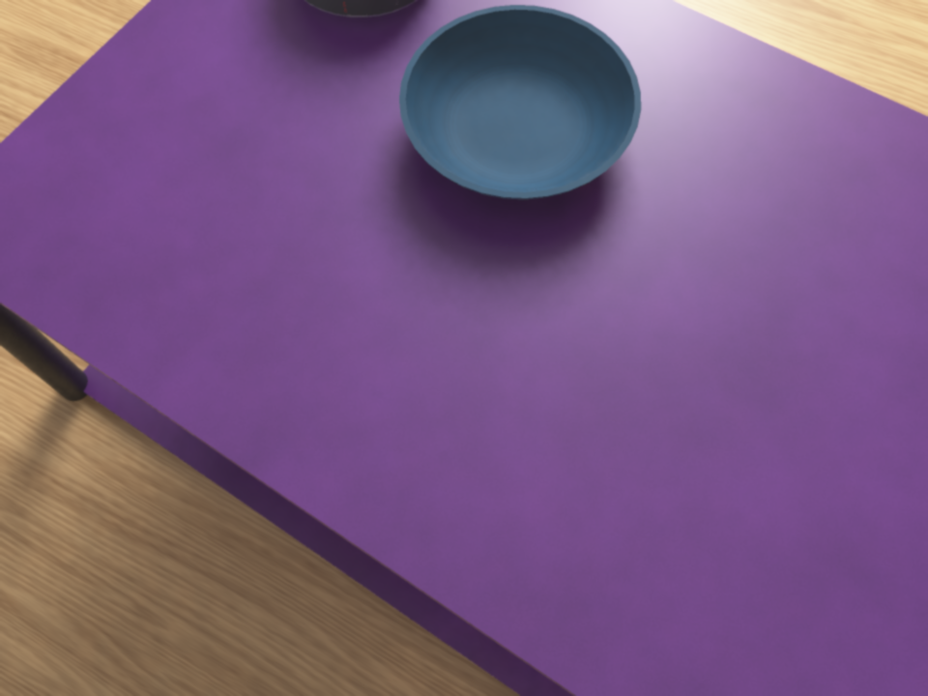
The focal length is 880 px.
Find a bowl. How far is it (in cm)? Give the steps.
Pixel: (520, 101)
Edges: (399, 102), (640, 102)
Apparent span = 640 - 399 = 241 px
Actual span ≈ 10.9 cm
Distance from the camera = focal length × actual span / apparent span = 880 × 10.9 / 241 = 39.8 cm
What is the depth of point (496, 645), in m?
0.498
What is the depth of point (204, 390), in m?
0.366
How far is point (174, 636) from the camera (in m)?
0.508
